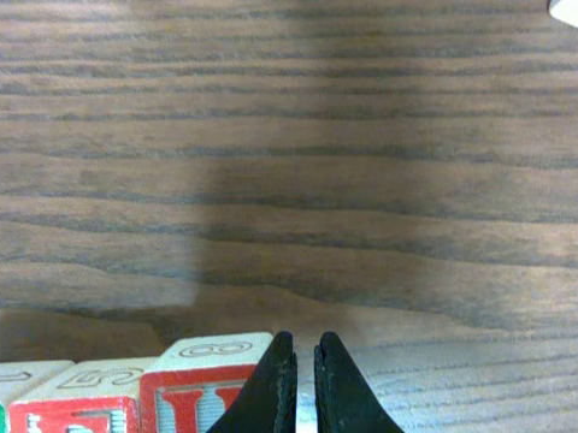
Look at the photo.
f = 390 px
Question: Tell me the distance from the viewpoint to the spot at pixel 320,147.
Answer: Approximately 123 millimeters

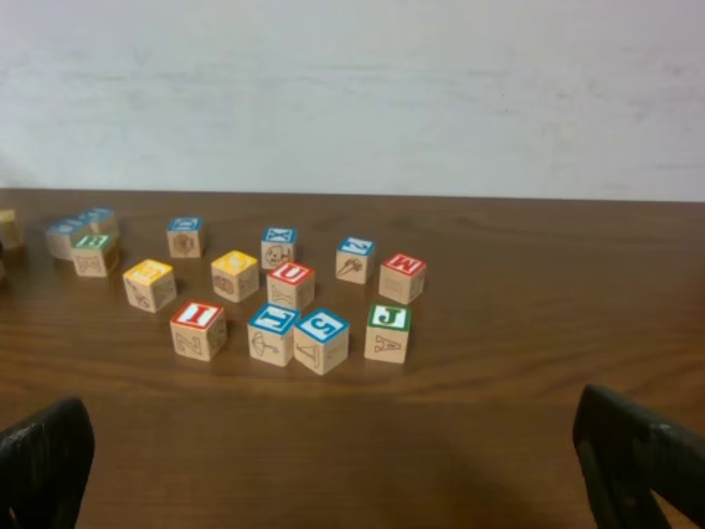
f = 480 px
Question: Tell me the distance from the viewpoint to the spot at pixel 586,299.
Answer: Approximately 437 millimeters

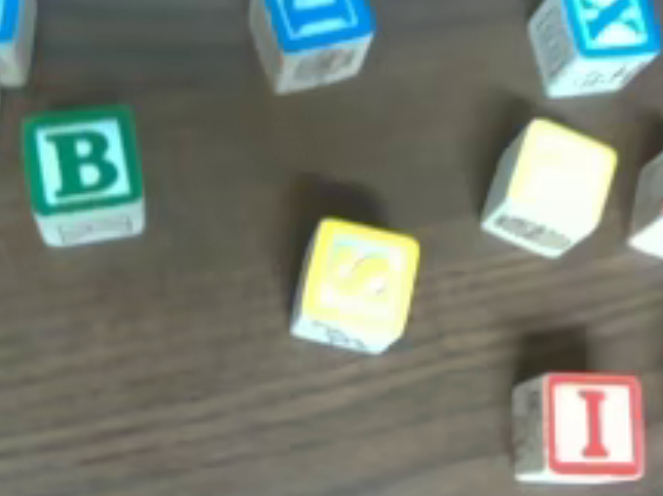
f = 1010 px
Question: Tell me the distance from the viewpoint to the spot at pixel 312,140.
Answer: Approximately 326 millimeters

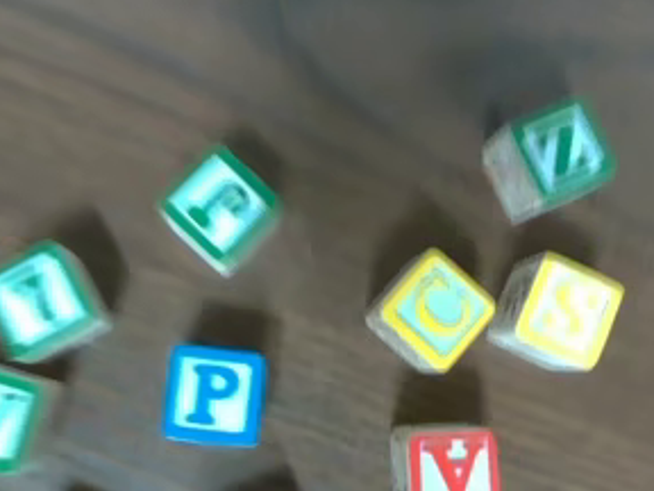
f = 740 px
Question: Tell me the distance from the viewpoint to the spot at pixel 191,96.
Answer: Approximately 281 millimeters

